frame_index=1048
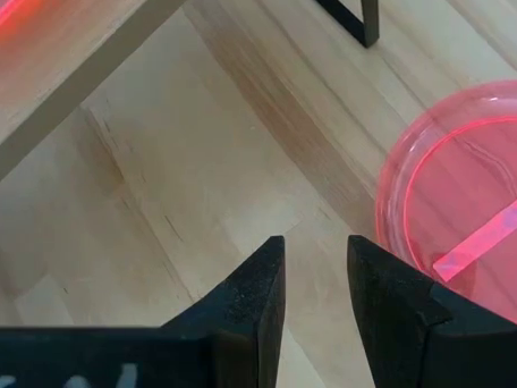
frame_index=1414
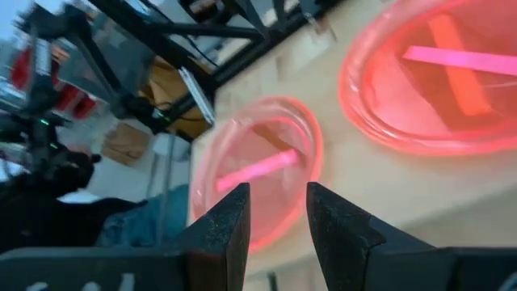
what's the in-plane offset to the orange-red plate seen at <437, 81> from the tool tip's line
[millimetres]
Approximately 123 mm right and 34 mm up.
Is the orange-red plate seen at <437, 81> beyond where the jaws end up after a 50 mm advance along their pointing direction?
yes
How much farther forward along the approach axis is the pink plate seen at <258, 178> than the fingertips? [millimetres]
136 mm or so.
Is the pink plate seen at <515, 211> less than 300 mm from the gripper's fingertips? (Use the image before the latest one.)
yes
